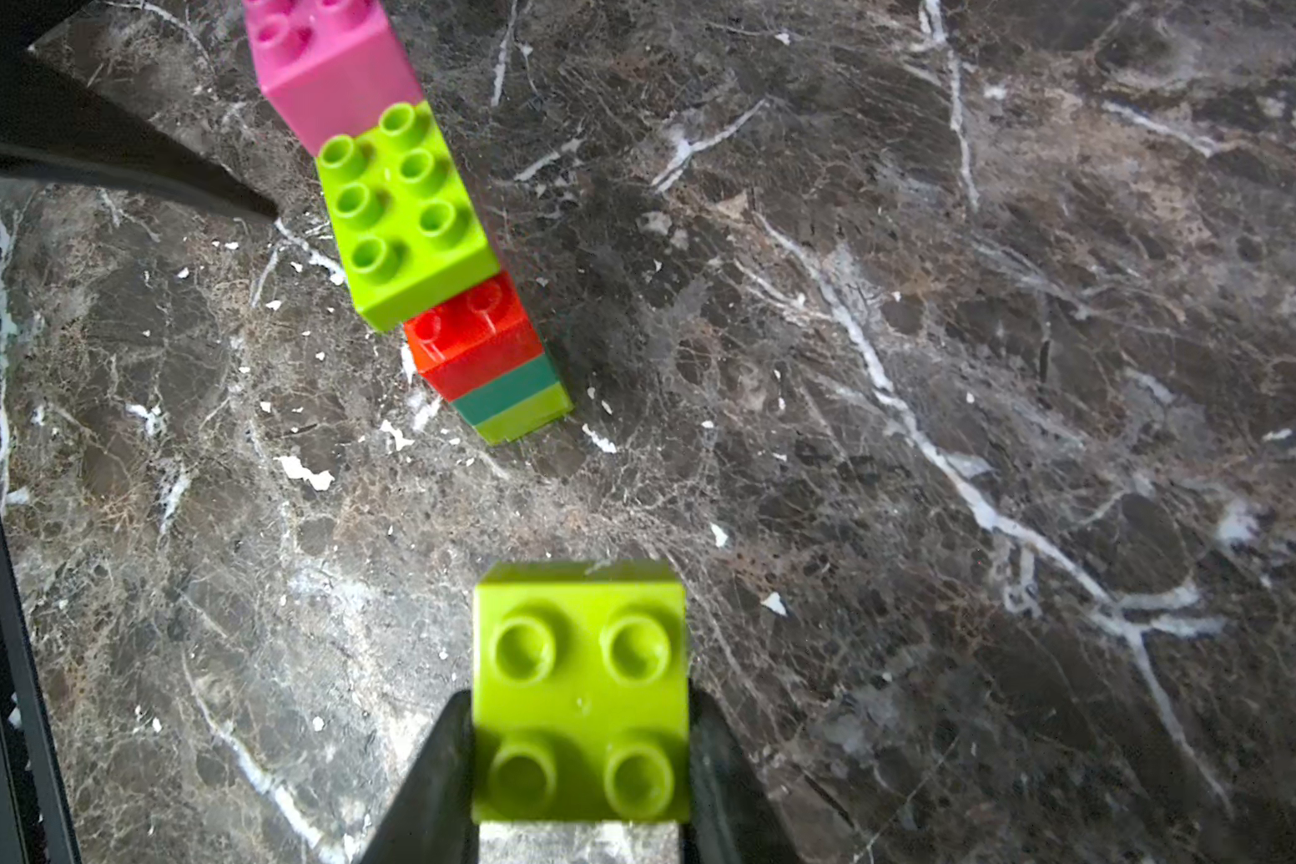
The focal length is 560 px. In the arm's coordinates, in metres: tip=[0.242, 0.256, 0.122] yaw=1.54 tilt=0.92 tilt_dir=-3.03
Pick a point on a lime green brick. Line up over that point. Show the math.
Lime green brick: at (578, 688)
Going straight down, the gripper lands at: (578, 712)
Offset right in the picture: about 0.003 m
Offset up in the picture: about 0.003 m
Picture right, in the arm's axes = (cos(yaw), sin(yaw)) = (cos(1.54), sin(1.54)) = (0.031, 1.000)
Picture up, in the arm's axes = (-sin(yaw), cos(yaw)) = (-1.000, 0.031)
Move = offset right * picture right + offset up * picture up = 0.003 * (0.031, 1.000) + 0.003 * (-1.000, 0.031) = (-0.003, 0.003) m
Target = tip + move = (0.242, 0.256) + (-0.003, 0.003) = (0.239, 0.259) m
Length of the move = sqrt((-0.003)^2 + 0.003^2) = 0.004 m
Lined up to begin with (within 0.02 m)? 0.004 < 0.02, so yes
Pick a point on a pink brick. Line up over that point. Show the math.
Pink brick: at (334, 69)
Going straight down, the gripper lands at: (578, 712)
Offset right in the picture: about -0.052 m
Offset up in the picture: about 0.119 m
Picture right, in the arm's axes = (cos(yaw), sin(yaw)) = (cos(1.54), sin(1.54)) = (0.031, 1.000)
Picture up, in the arm's axes = (-sin(yaw), cos(yaw)) = (-1.000, 0.031)
Move = offset right * picture right + offset up * picture up = -0.052 * (0.031, 1.000) + 0.119 * (-1.000, 0.031) = (-0.121, -0.048) m
Target = tip + move = (0.242, 0.256) + (-0.121, -0.048) = (0.121, 0.208) m
Length of the move = sqrt((-0.121)^2 + (-0.048)^2) = 0.130 m
Lined up to begin with (within 0.02 m)? 0.130 >= 0.02, so no
